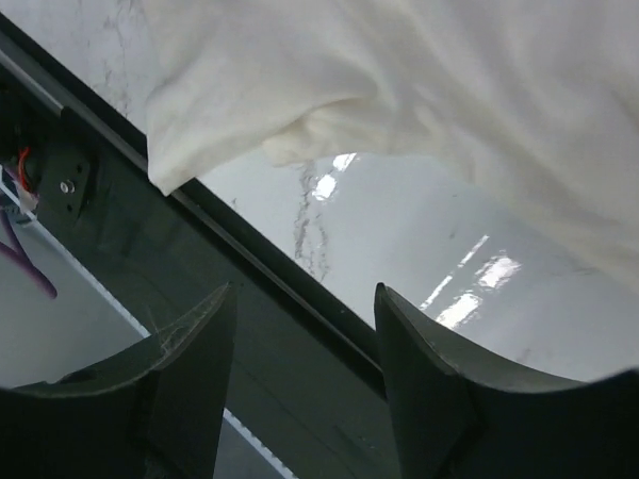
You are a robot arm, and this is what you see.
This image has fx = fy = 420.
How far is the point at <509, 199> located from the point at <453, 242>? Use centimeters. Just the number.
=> 3.4
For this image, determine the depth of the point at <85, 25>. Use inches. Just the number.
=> 10.9
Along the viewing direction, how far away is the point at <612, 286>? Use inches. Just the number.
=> 7.3
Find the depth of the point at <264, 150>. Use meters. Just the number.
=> 0.245
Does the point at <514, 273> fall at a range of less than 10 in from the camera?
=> yes
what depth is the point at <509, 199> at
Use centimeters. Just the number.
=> 19.4
